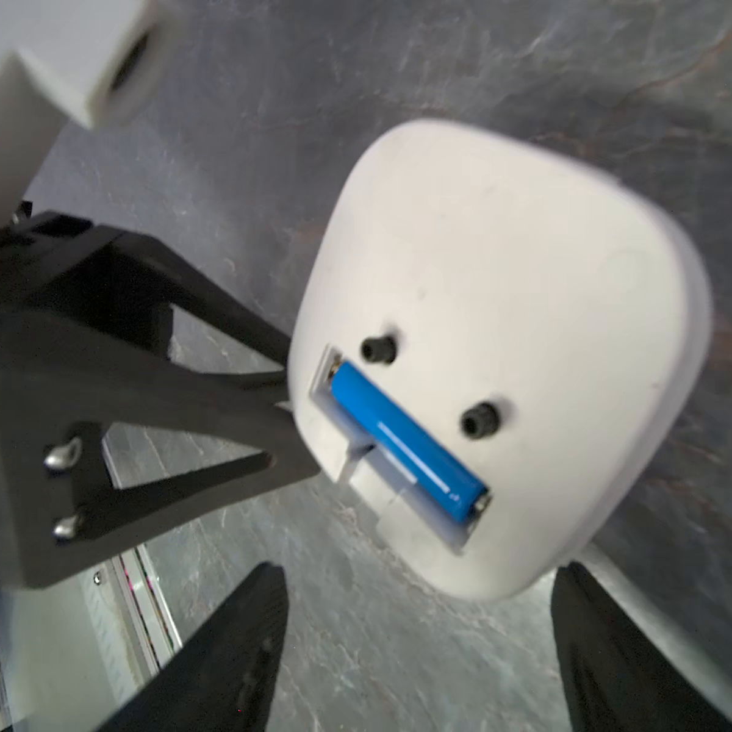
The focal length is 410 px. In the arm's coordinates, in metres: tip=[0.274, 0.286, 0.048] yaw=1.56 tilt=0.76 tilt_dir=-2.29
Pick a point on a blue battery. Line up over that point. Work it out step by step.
Blue battery: at (450, 484)
Going straight down, the gripper lands at: (491, 532)
Gap right in the image ≈ 0.010 m, ignoring height (the point only appears left of the landing spot because of the viewpoint)
Gap up in the image ≈ 0.025 m
Image right, in the arm's axes = (cos(yaw), sin(yaw)) = (cos(1.56), sin(1.56)) = (0.011, 1.000)
Image up, in the arm's axes = (-sin(yaw), cos(yaw)) = (-1.000, 0.011)
Move = gap right × image right + gap up × image up = 0.010 × (0.011, 1.000) + 0.025 × (-1.000, 0.011) = (-0.025, 0.010) m
Target = tip + move = (0.274, 0.286) + (-0.025, 0.010) = (0.249, 0.296) m
Length of the move = √((-0.025)² + 0.010²) = 0.027 m
Lined up before the move (within 0.02 m)? 0.027 ≥ 0.02, so no
